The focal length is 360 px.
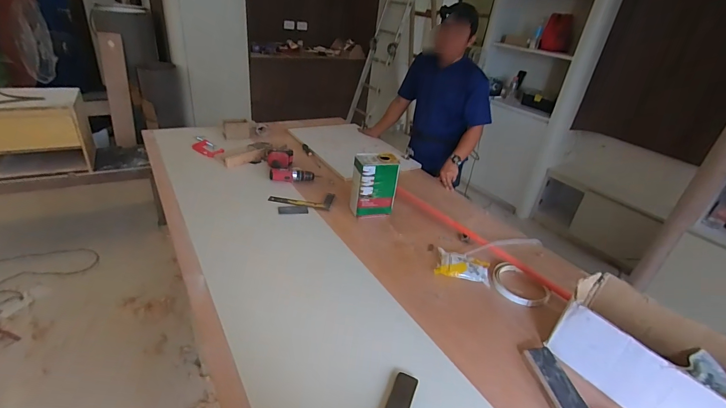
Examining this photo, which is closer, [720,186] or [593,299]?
[593,299]

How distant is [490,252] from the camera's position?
123.1 cm

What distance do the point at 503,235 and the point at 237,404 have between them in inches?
42.90

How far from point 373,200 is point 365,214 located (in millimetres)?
65

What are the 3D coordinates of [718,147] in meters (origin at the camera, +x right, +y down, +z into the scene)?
(1.714, -0.276, 1.757)

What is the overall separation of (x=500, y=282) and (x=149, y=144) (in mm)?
1668

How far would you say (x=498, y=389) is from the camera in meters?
0.831

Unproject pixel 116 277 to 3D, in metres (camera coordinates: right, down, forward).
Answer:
(-1.366, 0.406, 1.981)

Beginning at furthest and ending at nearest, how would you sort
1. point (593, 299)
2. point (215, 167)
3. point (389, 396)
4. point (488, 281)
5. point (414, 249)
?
point (215, 167)
point (414, 249)
point (488, 281)
point (593, 299)
point (389, 396)

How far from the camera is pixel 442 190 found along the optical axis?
171.2 centimetres

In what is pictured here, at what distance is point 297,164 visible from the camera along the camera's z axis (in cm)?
175.4

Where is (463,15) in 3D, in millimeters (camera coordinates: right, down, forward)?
(455, -859, 1653)

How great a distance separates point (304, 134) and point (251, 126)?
1.003 feet

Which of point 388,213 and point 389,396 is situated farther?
point 388,213

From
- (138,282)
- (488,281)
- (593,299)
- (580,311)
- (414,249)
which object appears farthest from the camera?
(138,282)

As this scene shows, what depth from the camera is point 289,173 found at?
1.584 metres

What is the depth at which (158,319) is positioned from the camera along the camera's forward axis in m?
1.803

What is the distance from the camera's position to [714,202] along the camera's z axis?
70.53 inches

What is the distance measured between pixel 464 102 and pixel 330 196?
852 millimetres

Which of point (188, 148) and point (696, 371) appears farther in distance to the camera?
point (188, 148)

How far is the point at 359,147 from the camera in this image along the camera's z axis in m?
2.078

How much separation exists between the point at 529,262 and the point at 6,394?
6.875ft

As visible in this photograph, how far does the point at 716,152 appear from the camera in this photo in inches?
69.13
